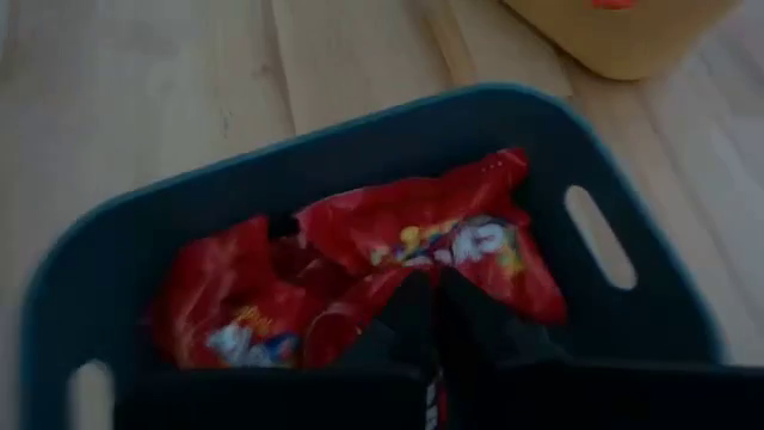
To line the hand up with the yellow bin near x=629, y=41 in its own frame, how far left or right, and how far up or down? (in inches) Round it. Go 4 in to the right and 3 in up.
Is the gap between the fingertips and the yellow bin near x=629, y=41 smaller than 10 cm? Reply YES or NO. NO
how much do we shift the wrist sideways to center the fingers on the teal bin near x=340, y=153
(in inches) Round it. Just about 1 in to the left.
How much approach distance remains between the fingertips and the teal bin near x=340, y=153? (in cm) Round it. The teal bin near x=340, y=153: 2 cm.
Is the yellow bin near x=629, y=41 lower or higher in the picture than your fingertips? The yellow bin near x=629, y=41 is higher in the picture.
